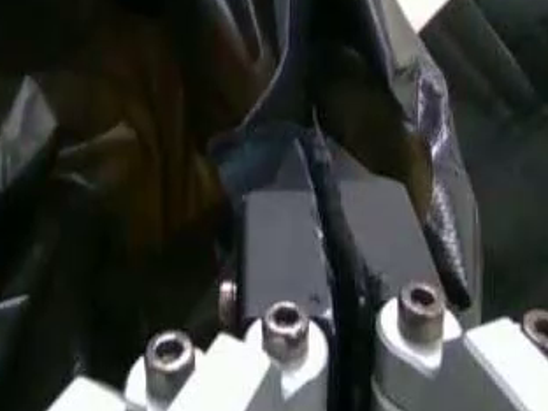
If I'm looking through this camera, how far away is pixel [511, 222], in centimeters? 43.0 cm.
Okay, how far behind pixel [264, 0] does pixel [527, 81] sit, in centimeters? 22.0 cm.
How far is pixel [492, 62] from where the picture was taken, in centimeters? 40.3 cm.
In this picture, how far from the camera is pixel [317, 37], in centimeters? 16.4 cm.
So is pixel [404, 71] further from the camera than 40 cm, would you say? No.
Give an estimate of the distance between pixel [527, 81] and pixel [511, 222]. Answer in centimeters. 7.9 cm.
